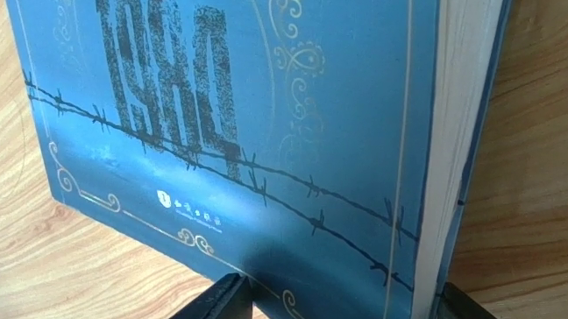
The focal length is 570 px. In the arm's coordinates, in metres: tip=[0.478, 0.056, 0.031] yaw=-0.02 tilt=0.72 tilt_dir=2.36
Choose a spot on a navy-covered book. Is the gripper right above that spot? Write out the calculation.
Navy-covered book: pixel (257, 48)
Spot straight below the gripper: (346, 292)
Error right in the image ~ -0.006 m
Error up in the image ~ 0.063 m
Image right, in the arm's axes = (cos(yaw), sin(yaw)) = (cos(-0.02), sin(-0.02)) = (1.000, -0.020)
Image up, in the arm's axes = (-sin(yaw), cos(yaw)) = (0.020, 1.000)
Move = error right * image right + error up * image up = -0.006 * (1.000, -0.020) + 0.063 * (0.020, 1.000) = (-0.005, 0.063) m
Target = tip + move = (0.478, 0.056) + (-0.005, 0.063) = (0.473, 0.119) m
Length of the move = sqrt((-0.005)**2 + 0.063**2) = 0.063 m
Lined up (within 0.02 m)? 0.063 >= 0.02, so no
